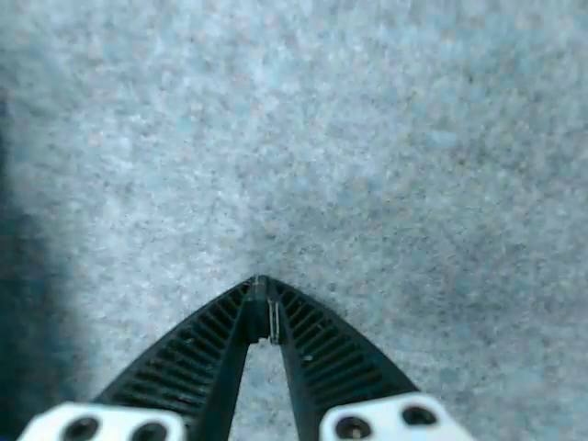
Give me the depth of the grey table near (367, 138).
(A) 2.7 inches
(B) 4.3 inches
Answer: B
How far away from the viewer does the surface at (480, 148) sit?
(A) 9.5 inches
(B) 6.4 inches
(C) 14.1 inches
(D) 4.3 inches
Answer: D
Please compute the straight-line distance between the surface at (141, 174) and the grey table near (367, 138).
(A) 7.0 inches
(B) 2.4 inches
(C) 4.1 inches
(D) 1.4 inches
Answer: B
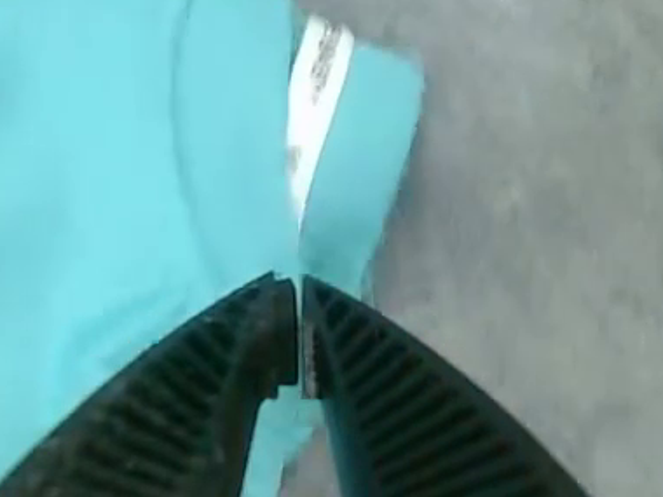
Give me the depth of the small white sewn-in label near (314, 91).
(A) 13.7 inches
(B) 6.5 inches
Answer: B
How far away from the viewer does the surface at (213, 154) sit?
(A) 25.8 inches
(B) 12.8 inches
(C) 6.4 inches
(D) 51.9 inches
Answer: C
Please compute the straight-line distance between the surface at (72, 224) and the small white sewn-in label near (314, 91).
(A) 0.5 inches
(B) 2.2 inches
(C) 1.1 inches
Answer: B
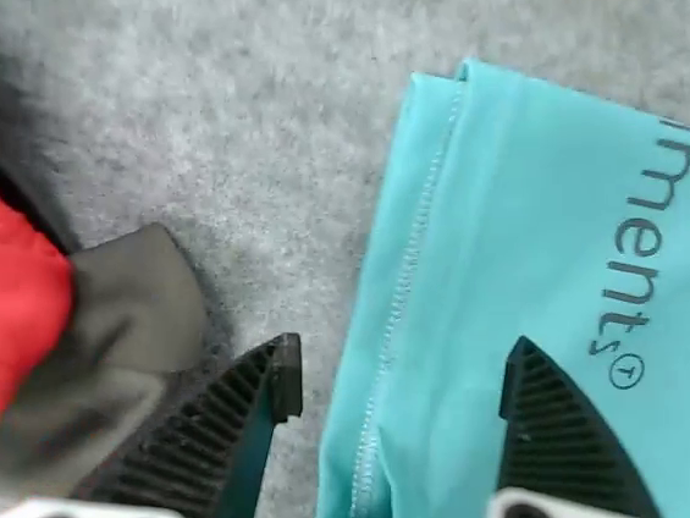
Give me the depth of the surface at (197, 164).
(A) 3.6 inches
(B) 5.9 inches
Answer: B
How far away from the viewer does the cloth near (125, 326) sit?
(A) 2.6 inches
(B) 10.1 inches
(C) 1.3 inches
(D) 5.1 inches
Answer: D
Please compute the straight-line distance between the surface at (518, 370) and the surface at (540, 441).
(A) 0.4 inches
(B) 0.8 inches
Answer: B
